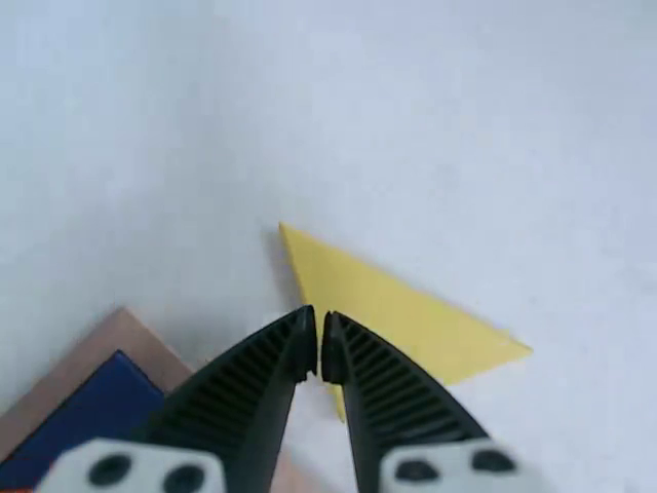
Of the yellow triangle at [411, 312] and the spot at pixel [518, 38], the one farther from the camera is the spot at pixel [518, 38].
